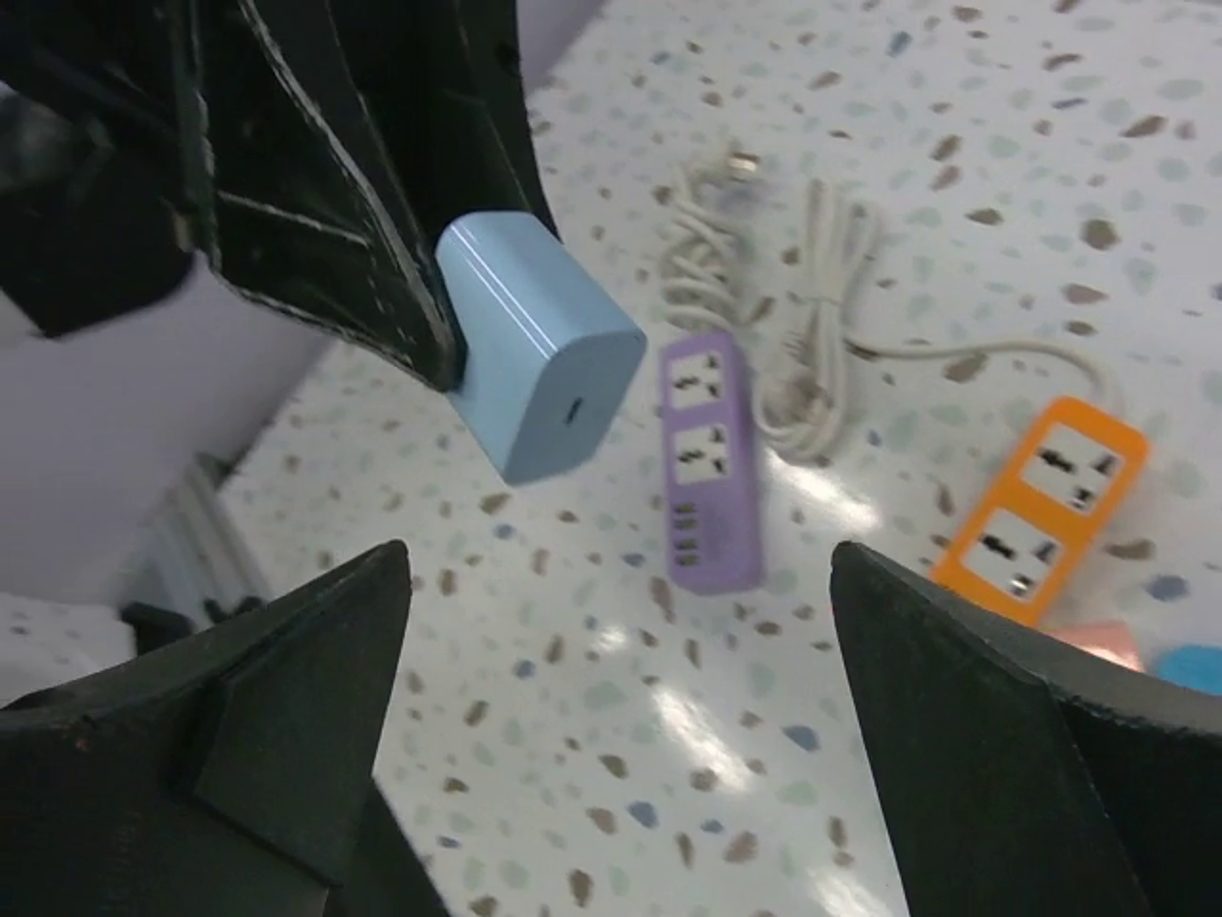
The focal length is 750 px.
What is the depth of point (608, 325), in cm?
14.5
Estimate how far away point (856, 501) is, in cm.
42.8
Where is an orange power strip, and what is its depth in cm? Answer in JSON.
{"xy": [1079, 459], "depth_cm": 35.1}
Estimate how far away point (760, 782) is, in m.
0.402
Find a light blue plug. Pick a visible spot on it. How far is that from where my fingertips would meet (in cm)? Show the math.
Where the fingertips would meet: at (619, 560), depth ≈ 14.9 cm
Light blue plug: at (554, 348), depth ≈ 13.9 cm
Ahead = object depth - fingertip depth = 13.9 - 14.9 = -1.0 cm
Right of the fingertips ≈ -1.2 cm
Down from the fingertips ≈ -4.0 cm
Distance = √(ahead² + right² + down²) = √((-1.0)² + (-1.2)² + (-4.0)²) = 4.3 cm
